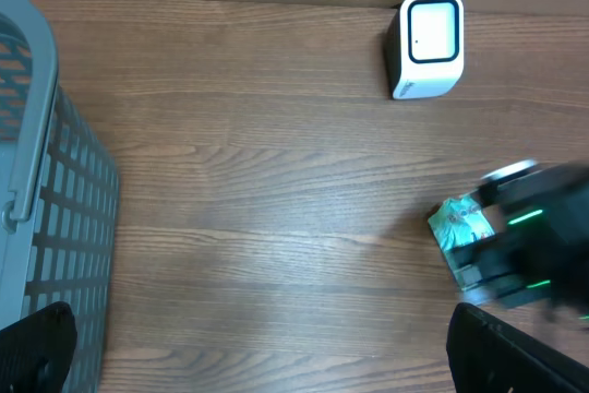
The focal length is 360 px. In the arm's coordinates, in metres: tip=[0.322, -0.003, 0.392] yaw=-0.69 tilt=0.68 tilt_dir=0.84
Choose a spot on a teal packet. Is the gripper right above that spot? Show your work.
Teal packet: at (458, 224)
Where the gripper would land: (244, 287)
Gap right in the picture ≈ 0.223 m
Gap up in the picture ≈ 0.070 m
Picture right, in the arm's axes = (cos(yaw), sin(yaw)) = (cos(-0.69), sin(-0.69)) = (0.771, -0.637)
Picture up, in the arm's axes = (-sin(yaw), cos(yaw)) = (0.637, 0.771)
Move = gap right × picture right + gap up × picture up = 0.223 × (0.771, -0.637) + 0.070 × (0.637, 0.771) = (0.217, -0.088) m
Goal = tip + move = (0.322, -0.003) + (0.217, -0.088) = (0.539, -0.091) m
Distance to move = √(0.217² + (-0.088)²) = 0.234 m
Lined up (within 0.02 m)? 0.234 ≥ 0.02, so no
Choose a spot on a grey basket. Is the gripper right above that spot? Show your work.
Grey basket: at (12, 176)
Where the gripper would land: (244, 287)
Gap right in the picture ≈ -0.150 m
Gap up in the picture ≈ 0.072 m
Picture right, in the arm's axes = (cos(yaw), sin(yaw)) = (cos(-0.69), sin(-0.69)) = (0.771, -0.637)
Picture up, in the arm's axes = (-sin(yaw), cos(yaw)) = (0.637, 0.771)
Move = gap right × picture right + gap up × picture up = -0.150 × (0.771, -0.637) + 0.072 × (0.637, 0.771) = (-0.070, 0.151) m
Goal = tip + move = (0.322, -0.003) + (-0.070, 0.151) = (0.252, 0.148) m
Distance to move = √((-0.070)² + 0.151²) = 0.166 m
Lined up (within 0.02 m)? 0.166 ≥ 0.02, so no
